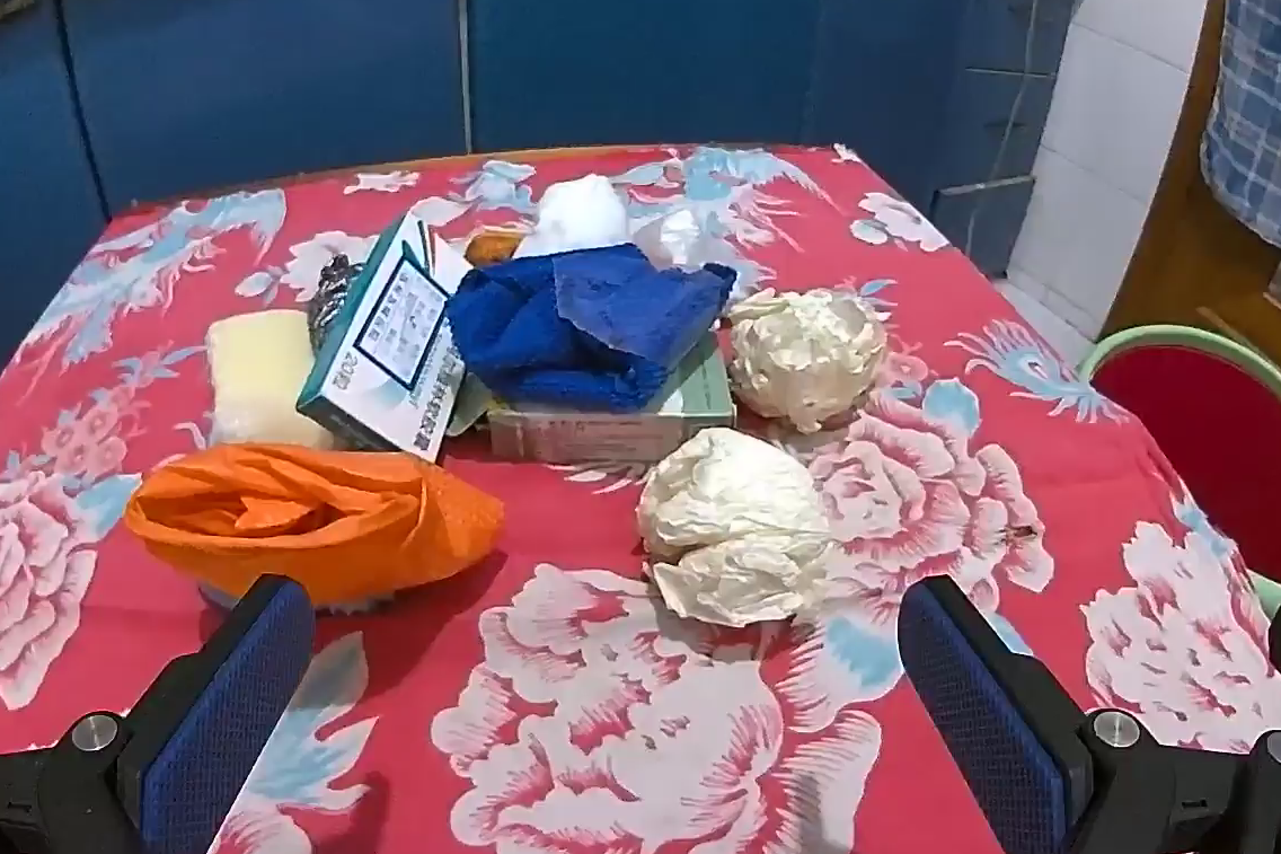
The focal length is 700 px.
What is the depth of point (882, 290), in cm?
34.5
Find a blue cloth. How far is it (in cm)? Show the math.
Pixel: (592, 326)
Edge pixels: (447, 318), (704, 332)
Span in the image = √((704 - 447)² + (332 - 318)²) = 257 px
True span ≈ 8.7 cm
Depth = focal length · true span / span in the image = 700 · 8.7 / 257 = 23.7 cm
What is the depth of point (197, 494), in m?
0.152
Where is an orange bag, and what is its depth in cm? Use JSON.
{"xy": [354, 525], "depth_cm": 14.5}
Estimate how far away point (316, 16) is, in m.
0.527
